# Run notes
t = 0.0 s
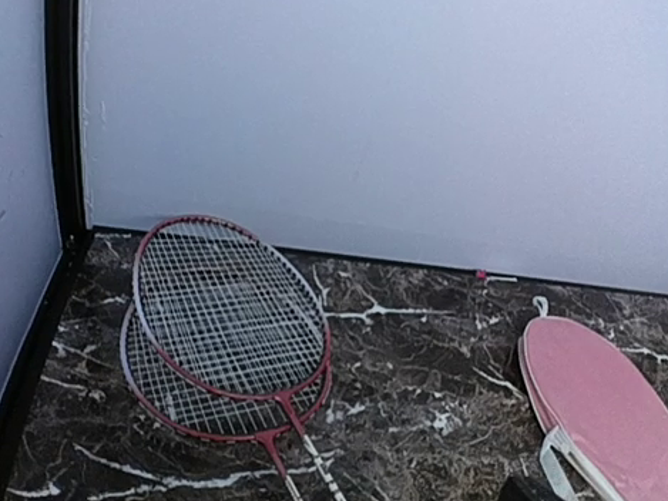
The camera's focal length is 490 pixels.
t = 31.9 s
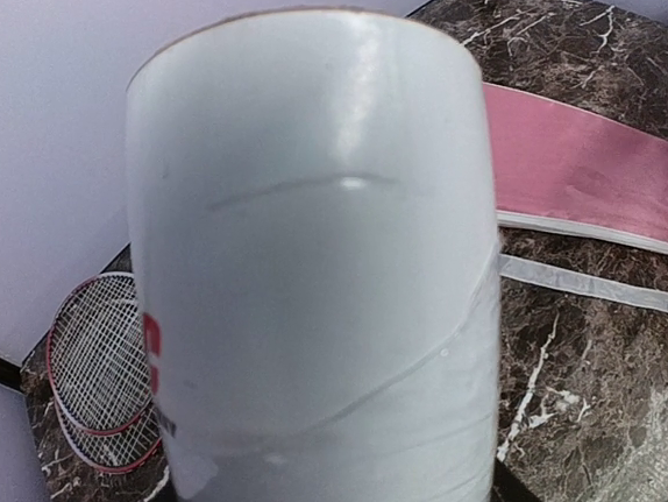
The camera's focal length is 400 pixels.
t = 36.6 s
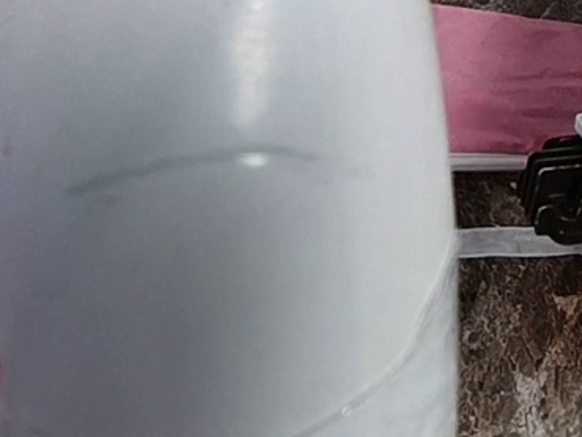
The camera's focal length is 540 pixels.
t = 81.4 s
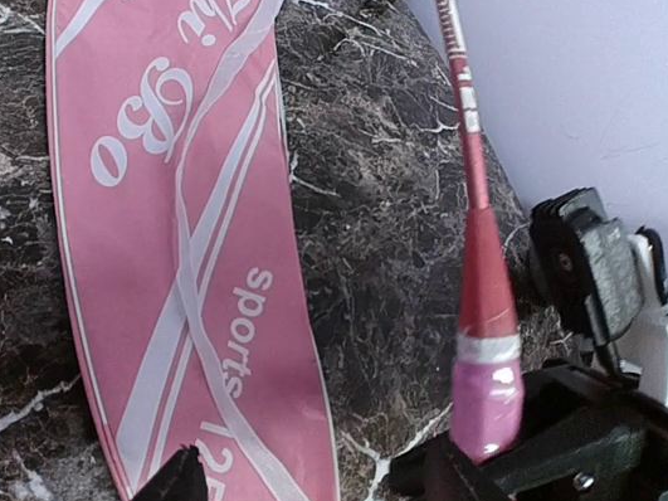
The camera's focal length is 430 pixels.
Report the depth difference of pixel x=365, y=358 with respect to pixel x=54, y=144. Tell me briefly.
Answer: Relative to pixel x=54, y=144, pixel x=365, y=358 is further back by 100 mm.
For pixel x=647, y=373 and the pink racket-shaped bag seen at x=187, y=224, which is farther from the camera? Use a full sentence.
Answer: Of pixel x=647, y=373 and the pink racket-shaped bag seen at x=187, y=224, the more distant from the viewpoint is the pink racket-shaped bag seen at x=187, y=224.
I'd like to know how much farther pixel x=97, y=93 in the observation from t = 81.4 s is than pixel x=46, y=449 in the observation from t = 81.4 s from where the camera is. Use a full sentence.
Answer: Pixel x=97, y=93 in the observation from t = 81.4 s sits deeper in the scene than pixel x=46, y=449 in the observation from t = 81.4 s, by 71 mm.
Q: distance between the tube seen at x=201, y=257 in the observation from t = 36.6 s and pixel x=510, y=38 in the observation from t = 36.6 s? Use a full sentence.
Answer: Taking depth into account, the tube seen at x=201, y=257 in the observation from t = 36.6 s and pixel x=510, y=38 in the observation from t = 36.6 s are 383 mm apart.
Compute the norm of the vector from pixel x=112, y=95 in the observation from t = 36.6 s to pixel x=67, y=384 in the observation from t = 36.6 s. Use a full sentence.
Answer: The vector from pixel x=112, y=95 in the observation from t = 36.6 s to pixel x=67, y=384 in the observation from t = 36.6 s has a length of 28 mm.
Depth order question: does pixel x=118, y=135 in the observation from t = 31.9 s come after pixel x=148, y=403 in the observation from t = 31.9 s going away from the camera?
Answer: yep
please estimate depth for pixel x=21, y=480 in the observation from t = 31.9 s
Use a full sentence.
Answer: Pixel x=21, y=480 in the observation from t = 31.9 s is at a depth of 353 mm.
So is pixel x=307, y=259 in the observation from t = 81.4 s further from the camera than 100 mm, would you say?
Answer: yep
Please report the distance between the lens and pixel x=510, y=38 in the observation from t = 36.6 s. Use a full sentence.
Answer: The distance between the lens and pixel x=510, y=38 in the observation from t = 36.6 s is 363 mm.
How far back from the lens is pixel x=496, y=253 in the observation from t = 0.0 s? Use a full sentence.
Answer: Judging by eye, pixel x=496, y=253 in the observation from t = 0.0 s is 714 mm from the camera.
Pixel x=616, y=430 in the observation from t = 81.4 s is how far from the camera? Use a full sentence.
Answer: Measured from the camera, pixel x=616, y=430 in the observation from t = 81.4 s is 115 mm away.
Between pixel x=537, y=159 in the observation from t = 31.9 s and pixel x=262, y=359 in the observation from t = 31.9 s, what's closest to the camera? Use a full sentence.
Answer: Out of pixel x=537, y=159 in the observation from t = 31.9 s and pixel x=262, y=359 in the observation from t = 31.9 s, closest to the camera is pixel x=262, y=359 in the observation from t = 31.9 s.
